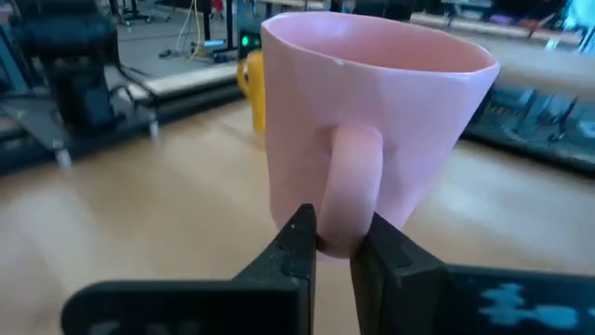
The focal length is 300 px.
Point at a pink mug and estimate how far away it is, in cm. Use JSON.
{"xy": [378, 83], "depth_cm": 8.6}
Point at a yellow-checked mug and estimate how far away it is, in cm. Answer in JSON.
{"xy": [253, 85], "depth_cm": 39.7}
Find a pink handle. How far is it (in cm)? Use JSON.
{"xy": [351, 190], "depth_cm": 8.1}
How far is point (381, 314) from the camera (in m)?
0.06
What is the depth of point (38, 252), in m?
0.23
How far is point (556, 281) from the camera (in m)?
0.04
